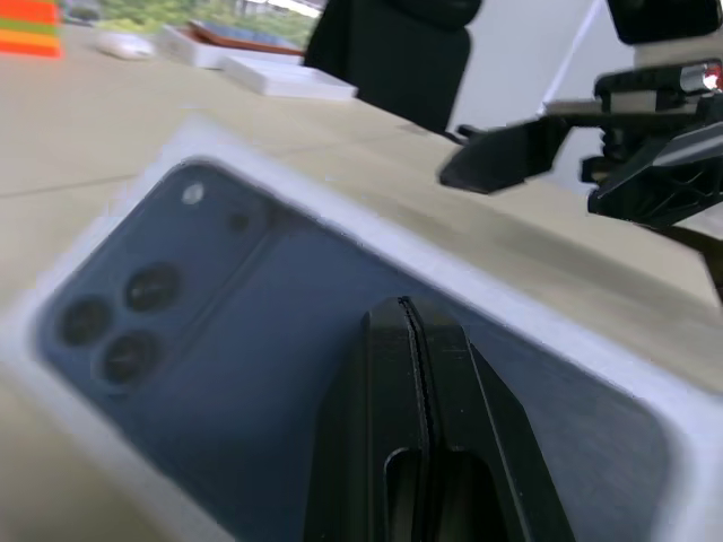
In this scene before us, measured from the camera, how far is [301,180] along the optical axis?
135 millimetres

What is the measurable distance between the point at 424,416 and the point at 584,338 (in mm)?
60

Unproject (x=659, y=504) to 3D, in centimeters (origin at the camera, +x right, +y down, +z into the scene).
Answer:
(6.0, 4.6, 8.8)

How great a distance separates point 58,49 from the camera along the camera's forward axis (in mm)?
410

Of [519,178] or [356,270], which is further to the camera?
[519,178]

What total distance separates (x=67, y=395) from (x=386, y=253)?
0.319 feet

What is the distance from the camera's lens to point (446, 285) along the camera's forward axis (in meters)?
0.114

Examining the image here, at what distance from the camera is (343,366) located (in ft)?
0.236

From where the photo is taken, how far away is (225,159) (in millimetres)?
138

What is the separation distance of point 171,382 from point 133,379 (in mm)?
11

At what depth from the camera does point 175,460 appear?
0.102 metres

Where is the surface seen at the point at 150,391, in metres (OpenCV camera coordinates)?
(-0.052, 0.029, 0.110)

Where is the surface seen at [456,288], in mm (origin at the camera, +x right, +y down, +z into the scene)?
(24, 4, 113)

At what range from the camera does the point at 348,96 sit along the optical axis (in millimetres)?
682

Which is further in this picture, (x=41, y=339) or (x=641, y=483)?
(x=41, y=339)

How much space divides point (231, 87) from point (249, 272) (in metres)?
0.473

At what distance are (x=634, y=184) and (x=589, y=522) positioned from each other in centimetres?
12.1

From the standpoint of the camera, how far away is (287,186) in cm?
13.1

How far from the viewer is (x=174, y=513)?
3.92 inches

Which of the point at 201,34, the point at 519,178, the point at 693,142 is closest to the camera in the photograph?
the point at 693,142

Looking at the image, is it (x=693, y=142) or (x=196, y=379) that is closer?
(x=196, y=379)

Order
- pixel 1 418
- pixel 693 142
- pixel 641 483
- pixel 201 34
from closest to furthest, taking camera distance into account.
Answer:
pixel 641 483 → pixel 1 418 → pixel 693 142 → pixel 201 34

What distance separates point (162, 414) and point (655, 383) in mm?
114
